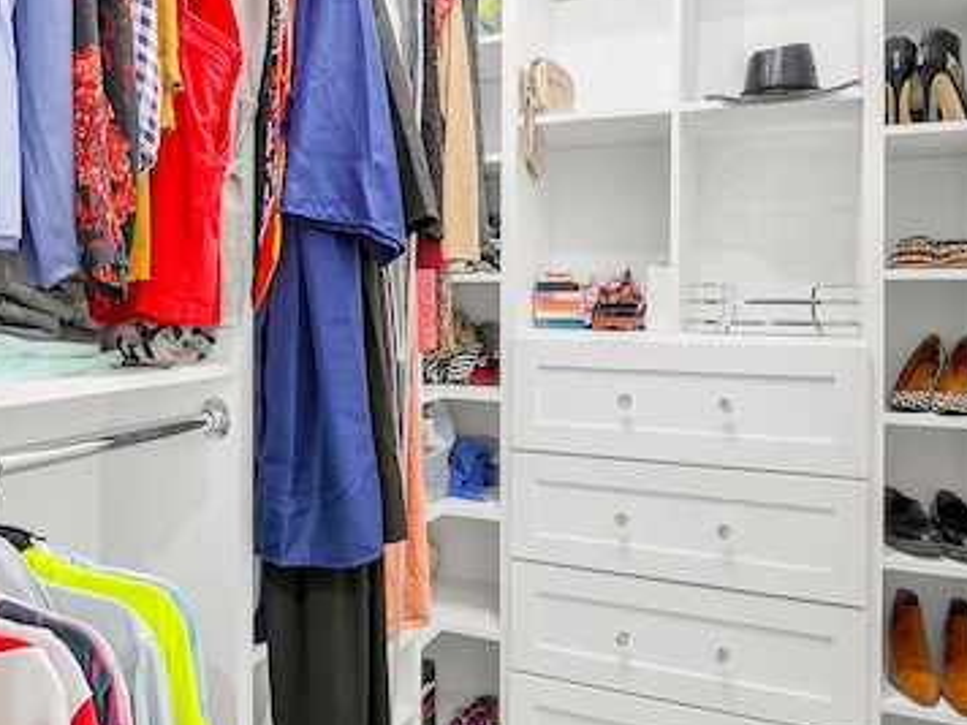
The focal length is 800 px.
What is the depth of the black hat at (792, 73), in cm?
178.7
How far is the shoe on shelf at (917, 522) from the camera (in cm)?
172.9
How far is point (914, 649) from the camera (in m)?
1.754
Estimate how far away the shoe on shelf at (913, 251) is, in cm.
173.2
